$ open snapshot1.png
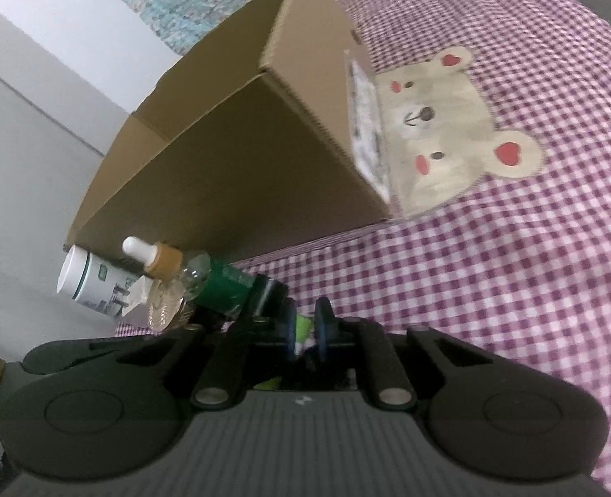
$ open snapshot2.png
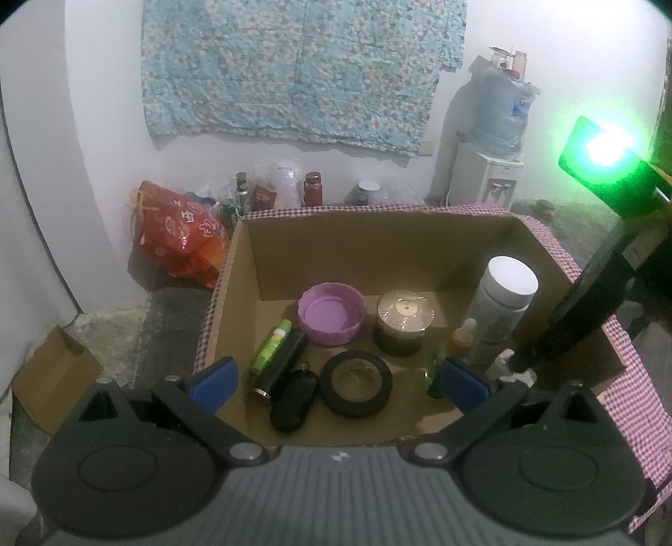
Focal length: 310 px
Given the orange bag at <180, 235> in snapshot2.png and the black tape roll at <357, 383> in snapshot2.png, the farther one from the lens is the orange bag.
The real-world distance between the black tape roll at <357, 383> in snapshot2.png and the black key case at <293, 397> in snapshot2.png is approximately 2.4 inches.
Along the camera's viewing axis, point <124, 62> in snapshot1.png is 36.1 inches out.
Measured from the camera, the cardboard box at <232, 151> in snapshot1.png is 5.3 inches away.
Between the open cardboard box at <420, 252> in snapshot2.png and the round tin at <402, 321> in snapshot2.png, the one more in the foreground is the round tin.
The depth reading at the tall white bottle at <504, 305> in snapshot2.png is 9.5 inches.
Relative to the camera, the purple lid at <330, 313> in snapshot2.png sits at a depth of 13.2 inches.
